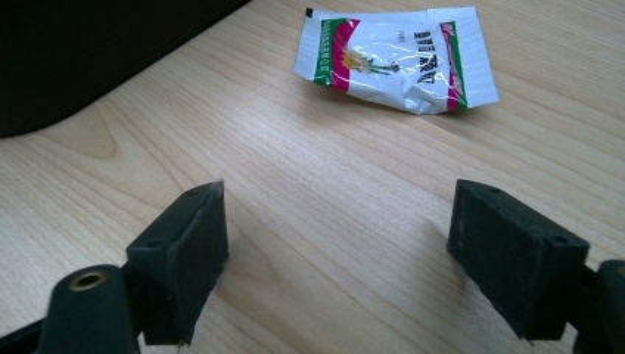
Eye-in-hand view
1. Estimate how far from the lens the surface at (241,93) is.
139 millimeters.
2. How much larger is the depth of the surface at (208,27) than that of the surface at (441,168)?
38 millimeters.
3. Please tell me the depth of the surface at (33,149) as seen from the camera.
123 millimeters.
